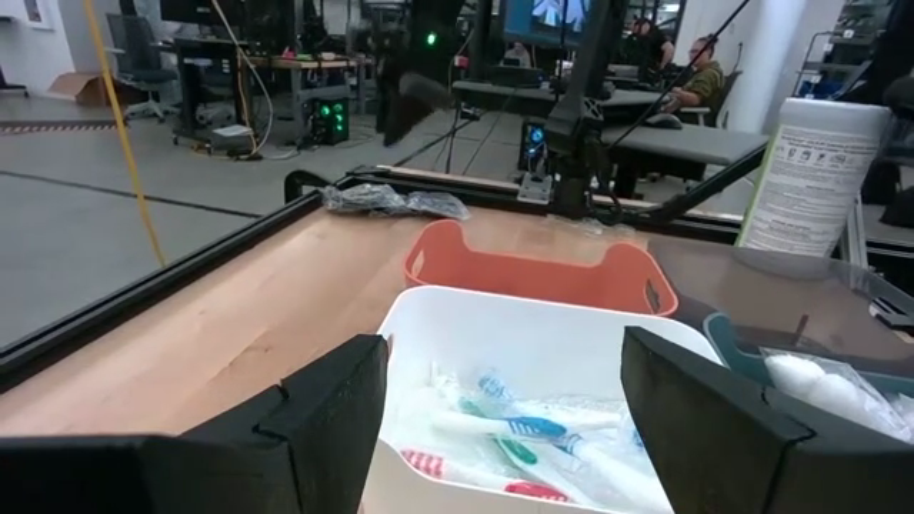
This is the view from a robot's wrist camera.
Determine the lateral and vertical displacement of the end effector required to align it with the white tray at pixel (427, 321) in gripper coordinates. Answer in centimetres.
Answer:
3 centimetres left, 9 centimetres down.
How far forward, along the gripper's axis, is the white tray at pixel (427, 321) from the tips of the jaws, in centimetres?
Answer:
19 centimetres.
